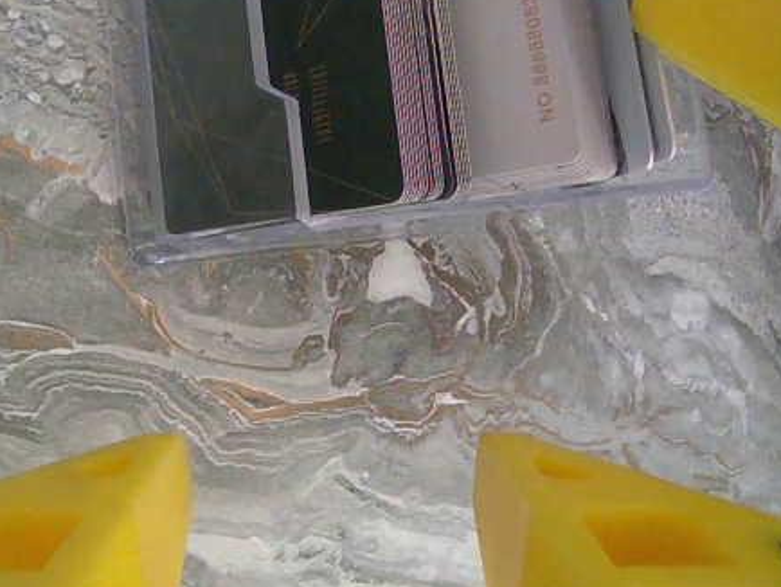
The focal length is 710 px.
Is the closest approach of the TCP's axis to the dark VIP card at [332, 8] within 2 cm? Answer yes or no.
Answer:
no
how far forward along the gripper's pointing direction is the dark VIP card at [332, 8] relative to the finger tips
Answer:
6.1 cm
